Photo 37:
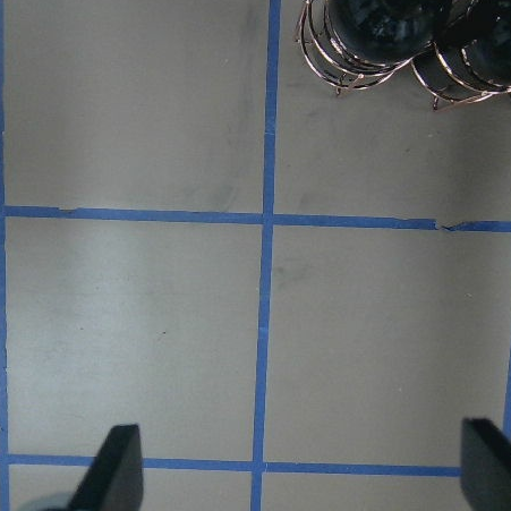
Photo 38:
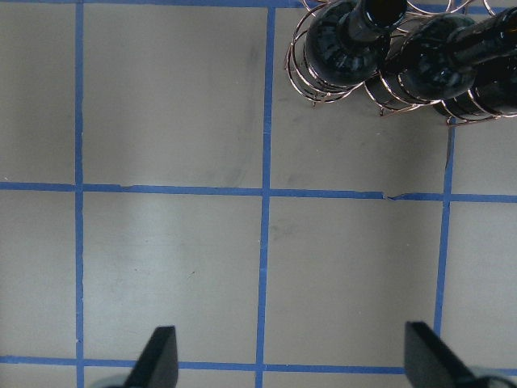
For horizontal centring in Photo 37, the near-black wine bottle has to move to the left.
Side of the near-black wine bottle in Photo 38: right.
